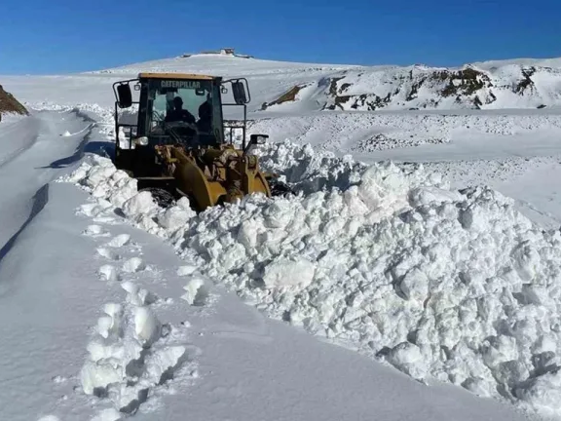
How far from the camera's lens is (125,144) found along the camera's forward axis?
1024 cm

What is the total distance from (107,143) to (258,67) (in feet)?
166

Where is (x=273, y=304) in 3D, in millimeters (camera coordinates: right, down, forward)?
(-58, 765, 4911)

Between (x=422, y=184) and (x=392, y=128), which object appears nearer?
(x=422, y=184)

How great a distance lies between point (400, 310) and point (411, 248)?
27.4 inches

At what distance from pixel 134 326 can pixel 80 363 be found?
0.75 meters

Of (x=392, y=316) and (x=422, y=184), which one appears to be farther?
(x=422, y=184)

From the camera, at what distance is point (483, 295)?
4.49 metres

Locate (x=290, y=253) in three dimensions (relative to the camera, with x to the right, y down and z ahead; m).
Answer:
(0.09, 0.38, 5.31)

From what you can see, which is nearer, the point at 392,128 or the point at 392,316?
the point at 392,316

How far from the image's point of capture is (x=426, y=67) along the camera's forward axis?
30.4 metres

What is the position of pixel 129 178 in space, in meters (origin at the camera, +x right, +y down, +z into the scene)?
(-2.07, -0.43, 8.38)

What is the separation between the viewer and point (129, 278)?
526cm

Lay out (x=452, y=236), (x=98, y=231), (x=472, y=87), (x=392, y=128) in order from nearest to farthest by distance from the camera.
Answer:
(x=452, y=236)
(x=98, y=231)
(x=392, y=128)
(x=472, y=87)

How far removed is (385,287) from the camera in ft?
15.4

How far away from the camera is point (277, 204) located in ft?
18.6

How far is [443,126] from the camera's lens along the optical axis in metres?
17.3

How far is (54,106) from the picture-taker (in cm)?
4173

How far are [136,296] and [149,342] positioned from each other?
0.74m

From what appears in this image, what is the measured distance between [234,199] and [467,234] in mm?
2746

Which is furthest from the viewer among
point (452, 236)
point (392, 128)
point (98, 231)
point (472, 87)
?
point (472, 87)

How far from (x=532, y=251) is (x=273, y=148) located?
289 inches

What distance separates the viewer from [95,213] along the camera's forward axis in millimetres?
7382
